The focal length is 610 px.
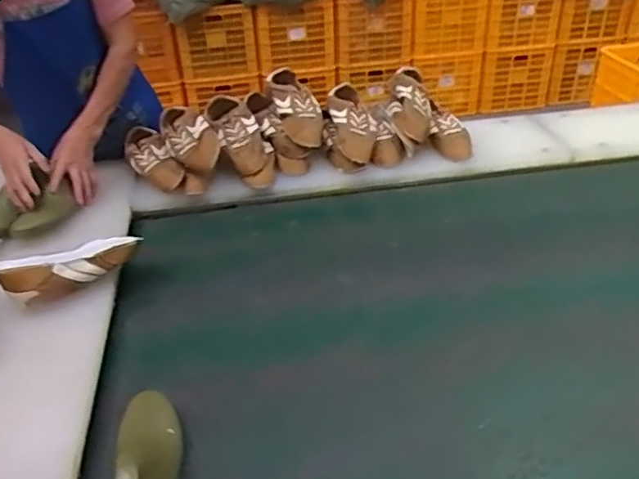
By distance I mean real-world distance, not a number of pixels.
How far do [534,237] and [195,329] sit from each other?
2.241ft

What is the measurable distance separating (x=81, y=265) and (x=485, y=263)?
741 millimetres

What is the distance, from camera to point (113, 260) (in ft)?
3.40

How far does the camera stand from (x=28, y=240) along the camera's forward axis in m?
1.16

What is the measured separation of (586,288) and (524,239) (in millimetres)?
152

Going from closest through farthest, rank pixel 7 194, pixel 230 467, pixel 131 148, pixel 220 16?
pixel 230 467, pixel 7 194, pixel 131 148, pixel 220 16

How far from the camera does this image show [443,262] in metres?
1.18

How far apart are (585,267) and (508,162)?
362 millimetres

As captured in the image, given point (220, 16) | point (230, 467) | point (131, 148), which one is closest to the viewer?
point (230, 467)

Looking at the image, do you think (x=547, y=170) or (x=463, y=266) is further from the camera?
(x=547, y=170)

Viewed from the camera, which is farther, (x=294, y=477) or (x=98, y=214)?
(x=98, y=214)

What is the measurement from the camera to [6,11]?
1158 mm

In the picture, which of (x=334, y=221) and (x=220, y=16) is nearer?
(x=334, y=221)

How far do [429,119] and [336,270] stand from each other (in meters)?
0.47

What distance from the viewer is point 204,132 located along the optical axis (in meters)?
1.29

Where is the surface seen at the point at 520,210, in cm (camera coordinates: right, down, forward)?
(42.3, -6.1, 129.2)

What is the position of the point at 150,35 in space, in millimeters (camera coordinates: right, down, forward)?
(-757, -917, 2712)

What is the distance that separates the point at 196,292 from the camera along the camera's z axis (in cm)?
113.3

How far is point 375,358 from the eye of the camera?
0.92m

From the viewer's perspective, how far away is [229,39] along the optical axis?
2.71m

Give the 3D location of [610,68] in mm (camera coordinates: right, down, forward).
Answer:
(972, -572, 2061)

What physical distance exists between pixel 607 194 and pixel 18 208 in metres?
1.19

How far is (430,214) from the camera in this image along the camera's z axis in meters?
1.27
